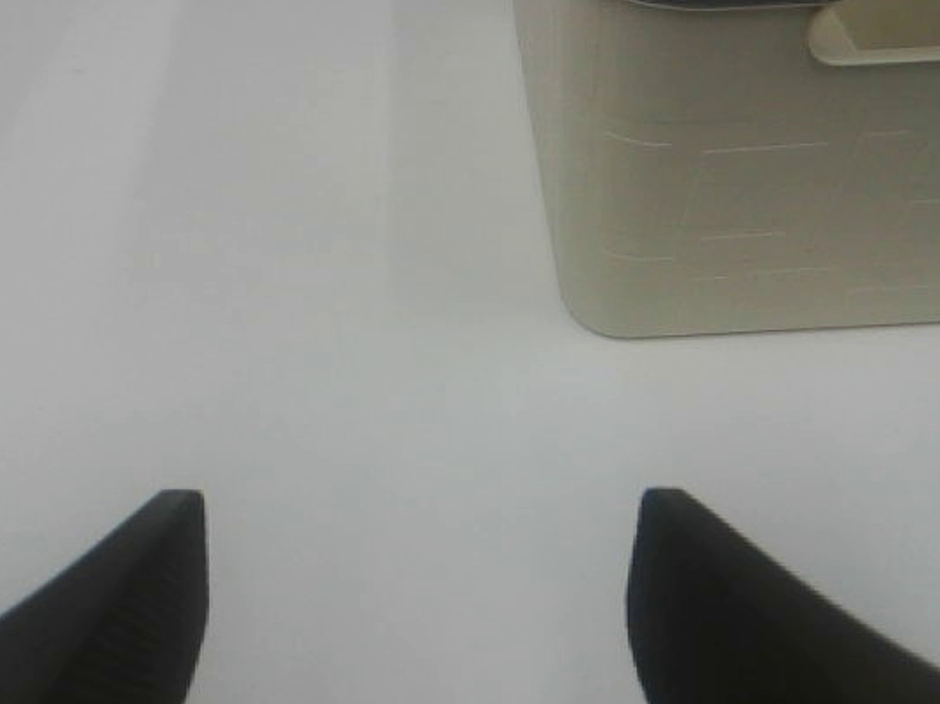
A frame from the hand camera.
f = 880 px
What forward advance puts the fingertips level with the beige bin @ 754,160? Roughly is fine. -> 10 inches in the pointing direction.
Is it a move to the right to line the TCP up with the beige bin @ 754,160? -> yep
